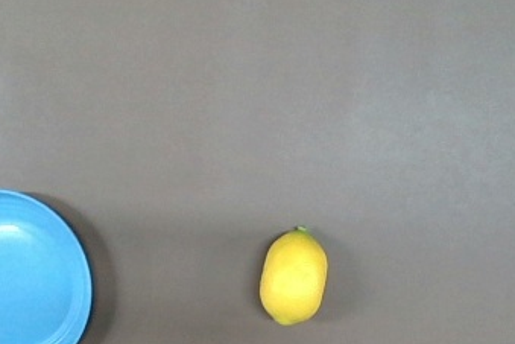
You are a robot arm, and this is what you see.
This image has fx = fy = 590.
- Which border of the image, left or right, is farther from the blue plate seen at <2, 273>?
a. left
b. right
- b. right
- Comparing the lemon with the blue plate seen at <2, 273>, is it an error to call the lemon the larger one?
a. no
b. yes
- b. yes
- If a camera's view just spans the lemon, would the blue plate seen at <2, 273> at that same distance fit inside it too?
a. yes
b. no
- b. no
